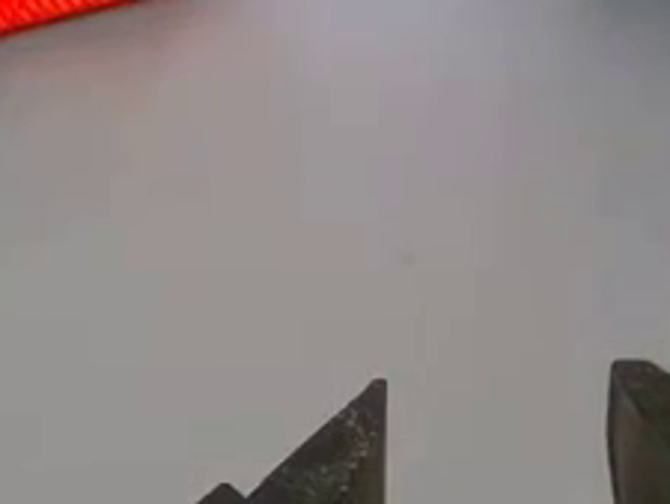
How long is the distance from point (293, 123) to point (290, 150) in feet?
0.05

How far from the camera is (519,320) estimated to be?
0.973ft

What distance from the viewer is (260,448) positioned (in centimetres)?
29.6

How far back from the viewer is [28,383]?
0.34m

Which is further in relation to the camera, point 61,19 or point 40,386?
point 61,19

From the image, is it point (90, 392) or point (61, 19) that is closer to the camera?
point (90, 392)

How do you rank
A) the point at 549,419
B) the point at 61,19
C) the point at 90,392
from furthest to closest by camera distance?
the point at 61,19 > the point at 90,392 > the point at 549,419

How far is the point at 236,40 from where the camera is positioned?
439 millimetres

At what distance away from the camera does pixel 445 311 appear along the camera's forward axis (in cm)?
30.7

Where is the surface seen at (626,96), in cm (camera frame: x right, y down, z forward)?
(10.6, -5.6, 34.3)

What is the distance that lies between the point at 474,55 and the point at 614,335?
0.15 metres

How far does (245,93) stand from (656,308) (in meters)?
0.20

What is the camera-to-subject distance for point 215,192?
377mm

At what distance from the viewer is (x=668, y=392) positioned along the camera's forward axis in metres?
0.09

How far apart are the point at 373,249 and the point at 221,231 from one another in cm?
6.3

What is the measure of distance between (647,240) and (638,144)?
4.3 cm

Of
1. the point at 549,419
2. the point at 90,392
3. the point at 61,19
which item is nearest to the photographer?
the point at 549,419

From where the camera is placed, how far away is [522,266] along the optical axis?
309mm

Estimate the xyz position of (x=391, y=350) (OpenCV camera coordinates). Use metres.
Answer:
(0.018, 0.031, 0.304)

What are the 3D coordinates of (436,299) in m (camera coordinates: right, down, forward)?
(0.033, 0.015, 0.312)

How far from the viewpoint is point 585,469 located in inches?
10.21

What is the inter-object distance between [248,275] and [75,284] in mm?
70

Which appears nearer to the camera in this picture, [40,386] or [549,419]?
[549,419]
